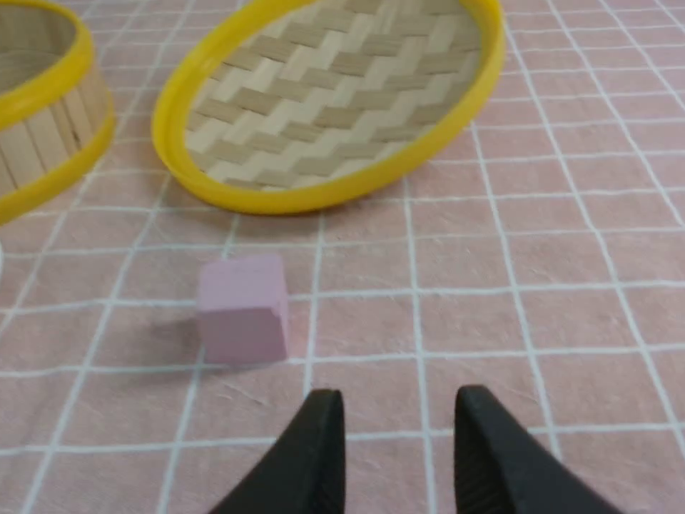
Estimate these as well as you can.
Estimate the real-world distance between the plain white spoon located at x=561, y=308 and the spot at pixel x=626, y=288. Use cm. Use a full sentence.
I can't see the plain white spoon here.
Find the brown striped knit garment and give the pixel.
I don't see any brown striped knit garment in this image.
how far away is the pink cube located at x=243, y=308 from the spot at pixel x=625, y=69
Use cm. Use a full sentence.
The spot at pixel x=625, y=69 and the pink cube located at x=243, y=308 are 34.8 cm apart.
